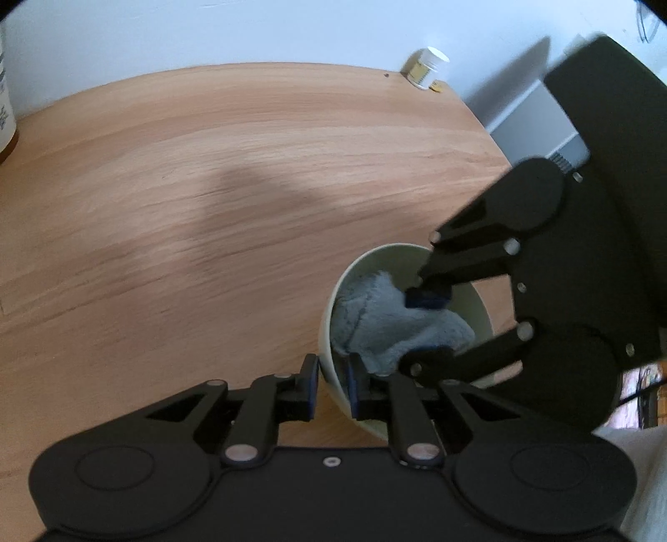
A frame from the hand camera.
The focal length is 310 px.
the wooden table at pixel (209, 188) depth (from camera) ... 219 millimetres
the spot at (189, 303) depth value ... 184 millimetres
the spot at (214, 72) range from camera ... 270 millimetres
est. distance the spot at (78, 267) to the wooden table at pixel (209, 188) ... 115 millimetres
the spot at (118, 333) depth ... 158 millimetres
